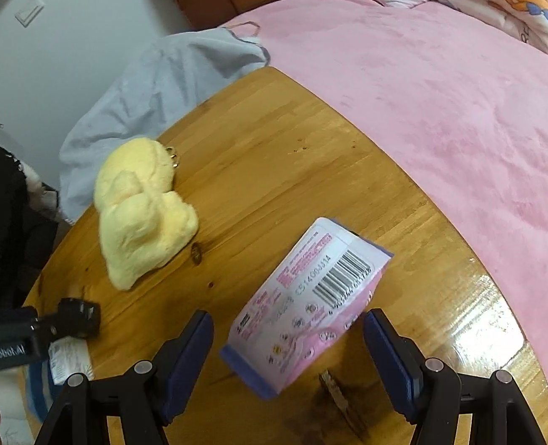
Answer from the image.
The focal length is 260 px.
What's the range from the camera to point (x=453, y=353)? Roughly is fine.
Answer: 9 centimeters, roughly.
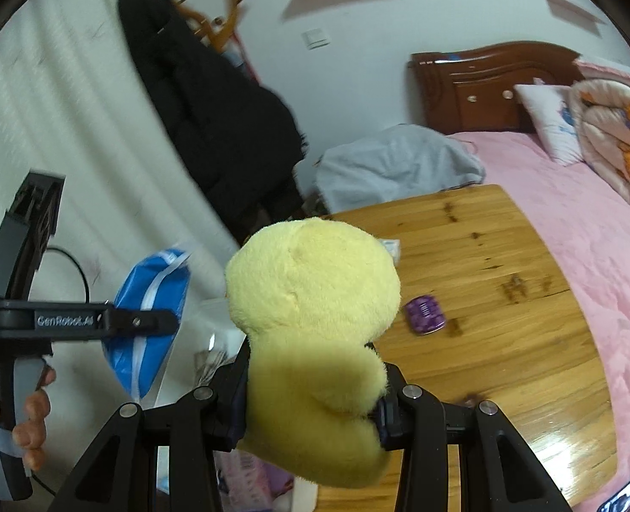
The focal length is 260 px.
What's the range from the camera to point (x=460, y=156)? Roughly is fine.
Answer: 69 centimeters, roughly.
